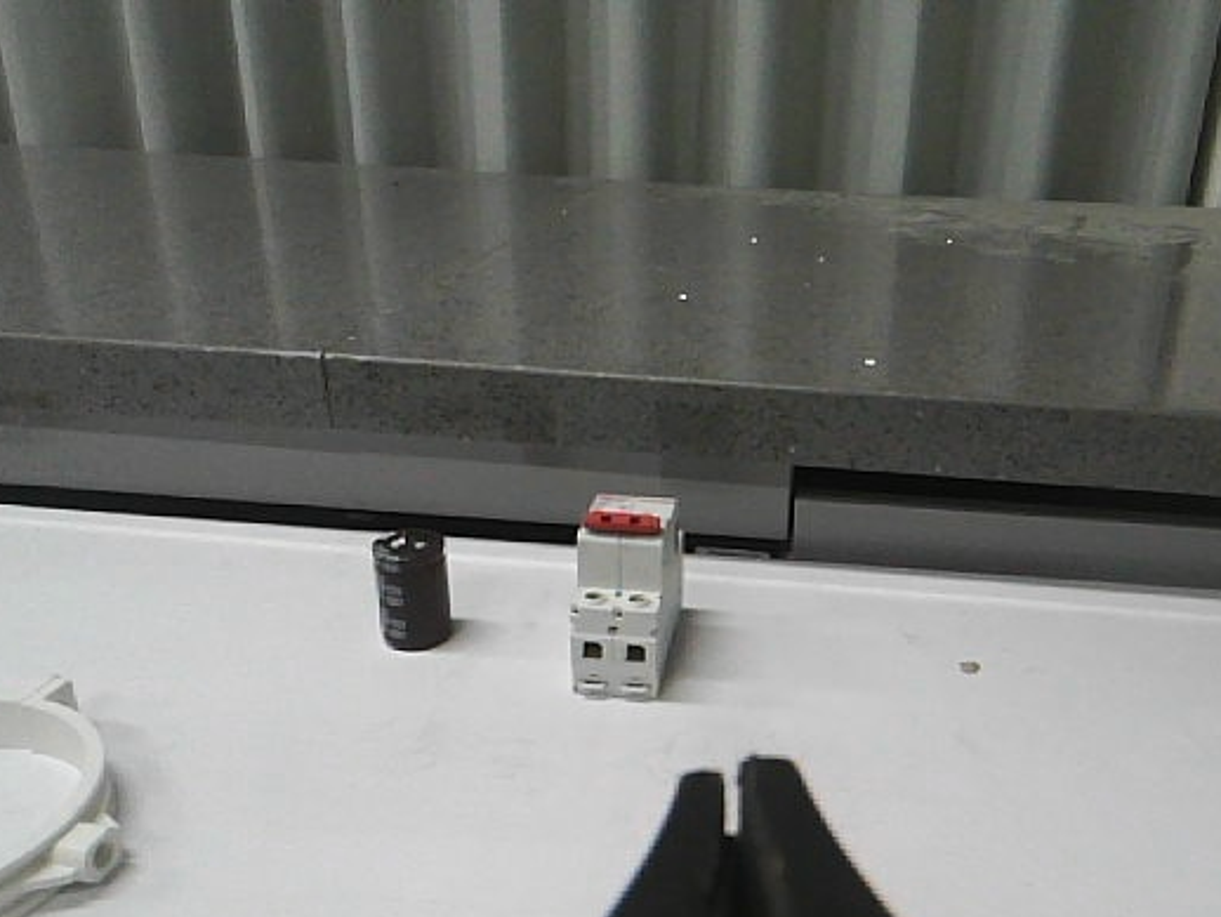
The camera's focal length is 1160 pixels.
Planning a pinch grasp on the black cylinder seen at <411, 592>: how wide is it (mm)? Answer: About 29 mm
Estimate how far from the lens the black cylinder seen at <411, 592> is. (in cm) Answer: About 49.0 cm
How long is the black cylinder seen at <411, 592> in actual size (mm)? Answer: About 52 mm
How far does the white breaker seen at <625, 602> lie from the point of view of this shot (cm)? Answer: About 46.5 cm
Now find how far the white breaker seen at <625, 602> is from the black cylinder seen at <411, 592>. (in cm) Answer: About 9.6 cm
